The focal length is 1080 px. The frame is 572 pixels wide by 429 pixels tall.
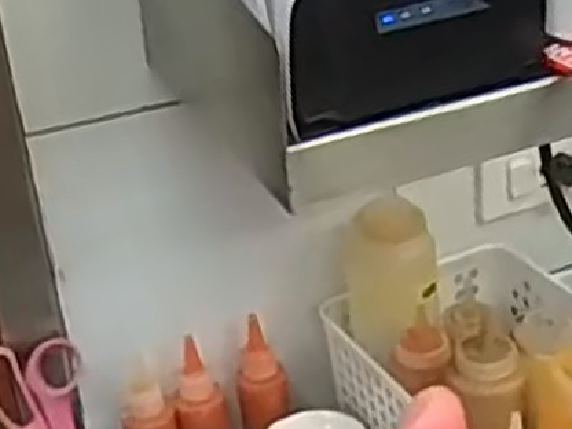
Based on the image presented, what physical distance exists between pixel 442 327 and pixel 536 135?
233 mm

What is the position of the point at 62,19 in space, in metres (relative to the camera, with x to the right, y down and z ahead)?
(-0.145, -0.126, 0.702)

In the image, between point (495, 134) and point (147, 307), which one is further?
point (147, 307)

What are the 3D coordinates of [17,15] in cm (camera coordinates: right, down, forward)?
(-17.1, -12.7, 68.9)

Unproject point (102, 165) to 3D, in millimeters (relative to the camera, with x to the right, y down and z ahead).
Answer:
(-134, -36, 794)

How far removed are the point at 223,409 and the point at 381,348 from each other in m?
0.135

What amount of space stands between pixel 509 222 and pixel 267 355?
22.7cm

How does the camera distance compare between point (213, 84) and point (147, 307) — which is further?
point (147, 307)

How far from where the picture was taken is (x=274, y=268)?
84.6 centimetres

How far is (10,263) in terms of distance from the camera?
28.89 inches

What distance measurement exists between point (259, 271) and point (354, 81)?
341 millimetres

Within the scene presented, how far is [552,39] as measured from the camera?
571mm

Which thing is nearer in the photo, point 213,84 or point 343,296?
point 213,84

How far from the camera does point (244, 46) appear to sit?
21.54 inches

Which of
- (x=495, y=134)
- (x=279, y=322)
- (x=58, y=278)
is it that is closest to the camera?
(x=495, y=134)

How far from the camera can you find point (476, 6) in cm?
53.2

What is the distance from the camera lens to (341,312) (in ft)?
2.756

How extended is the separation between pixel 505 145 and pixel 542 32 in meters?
0.067

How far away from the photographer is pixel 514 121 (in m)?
0.588

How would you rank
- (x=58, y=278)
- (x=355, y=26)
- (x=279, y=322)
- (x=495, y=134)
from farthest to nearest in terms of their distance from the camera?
(x=279, y=322) > (x=58, y=278) > (x=495, y=134) > (x=355, y=26)

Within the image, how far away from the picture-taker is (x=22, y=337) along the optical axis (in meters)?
0.758

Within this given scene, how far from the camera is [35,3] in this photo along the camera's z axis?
69.0 centimetres

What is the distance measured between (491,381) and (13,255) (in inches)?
13.01
